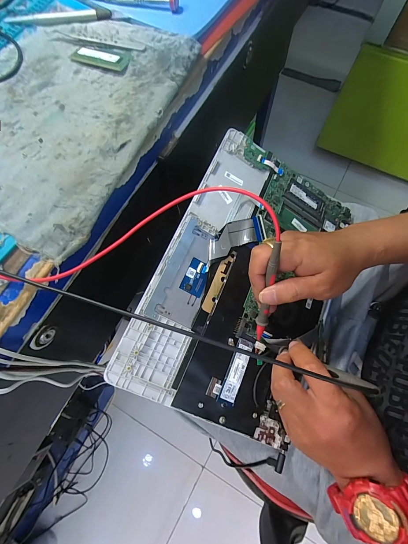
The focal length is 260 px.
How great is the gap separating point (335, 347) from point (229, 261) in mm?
194

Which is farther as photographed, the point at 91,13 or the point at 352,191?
the point at 352,191

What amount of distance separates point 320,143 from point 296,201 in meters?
0.952

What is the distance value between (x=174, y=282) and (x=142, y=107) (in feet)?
0.624

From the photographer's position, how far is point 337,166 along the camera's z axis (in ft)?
3.848

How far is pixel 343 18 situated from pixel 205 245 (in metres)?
2.168

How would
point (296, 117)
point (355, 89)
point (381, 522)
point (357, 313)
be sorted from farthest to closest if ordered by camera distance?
1. point (296, 117)
2. point (355, 89)
3. point (357, 313)
4. point (381, 522)

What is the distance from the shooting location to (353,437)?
21.5 cm

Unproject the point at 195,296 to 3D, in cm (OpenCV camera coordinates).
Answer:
(-1.0, 2.9, 30.5)

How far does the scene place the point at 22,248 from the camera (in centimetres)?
23.0

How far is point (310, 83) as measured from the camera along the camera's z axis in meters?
1.362

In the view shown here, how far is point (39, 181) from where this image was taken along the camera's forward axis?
24.8 cm

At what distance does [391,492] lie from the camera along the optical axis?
8.45 inches

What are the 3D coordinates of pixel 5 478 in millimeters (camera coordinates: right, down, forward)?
(-250, 260, 326)

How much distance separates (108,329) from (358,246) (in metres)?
0.361

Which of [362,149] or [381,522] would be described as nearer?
[381,522]

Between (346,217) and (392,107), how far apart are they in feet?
2.720

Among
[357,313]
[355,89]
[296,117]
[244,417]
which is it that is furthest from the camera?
[296,117]

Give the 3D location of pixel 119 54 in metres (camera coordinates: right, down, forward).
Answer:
(-0.095, -0.243, 0.289)

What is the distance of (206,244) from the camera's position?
1.045 ft

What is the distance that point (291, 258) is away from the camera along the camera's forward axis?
24.1 centimetres

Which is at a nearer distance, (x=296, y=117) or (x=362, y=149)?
(x=362, y=149)

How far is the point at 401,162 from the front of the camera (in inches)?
39.63
